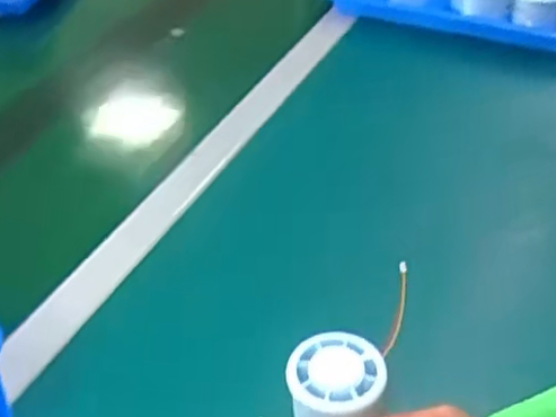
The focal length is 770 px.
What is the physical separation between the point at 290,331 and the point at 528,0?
1.529 feet

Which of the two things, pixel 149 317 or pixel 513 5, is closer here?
pixel 149 317

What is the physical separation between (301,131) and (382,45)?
0.169m

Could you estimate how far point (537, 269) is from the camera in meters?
0.982

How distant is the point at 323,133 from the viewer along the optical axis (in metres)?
0.856

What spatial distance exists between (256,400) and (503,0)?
0.541 metres

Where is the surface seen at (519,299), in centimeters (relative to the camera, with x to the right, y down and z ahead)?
(31.2, 11.7, 99.2)

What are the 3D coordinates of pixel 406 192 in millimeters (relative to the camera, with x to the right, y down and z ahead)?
(154, -20, 916)

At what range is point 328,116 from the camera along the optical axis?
2.833 ft

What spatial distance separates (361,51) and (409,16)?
0.270 feet

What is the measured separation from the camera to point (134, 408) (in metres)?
0.722

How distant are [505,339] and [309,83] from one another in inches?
17.12

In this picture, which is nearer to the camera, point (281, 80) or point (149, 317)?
point (149, 317)

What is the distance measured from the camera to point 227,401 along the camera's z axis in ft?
2.744

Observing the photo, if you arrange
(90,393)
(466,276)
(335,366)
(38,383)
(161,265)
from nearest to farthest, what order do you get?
(335,366) < (38,383) < (90,393) < (161,265) < (466,276)

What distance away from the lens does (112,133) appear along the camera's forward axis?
2728mm

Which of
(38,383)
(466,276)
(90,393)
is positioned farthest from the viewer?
(466,276)

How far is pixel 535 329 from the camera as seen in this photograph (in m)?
1.011

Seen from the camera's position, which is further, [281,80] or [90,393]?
[281,80]

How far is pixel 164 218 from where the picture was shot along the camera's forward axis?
0.728 meters

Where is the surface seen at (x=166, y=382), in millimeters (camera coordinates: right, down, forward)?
(-111, 174, 767)

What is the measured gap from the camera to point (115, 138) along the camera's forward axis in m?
2.734

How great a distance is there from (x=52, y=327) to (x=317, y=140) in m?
0.366
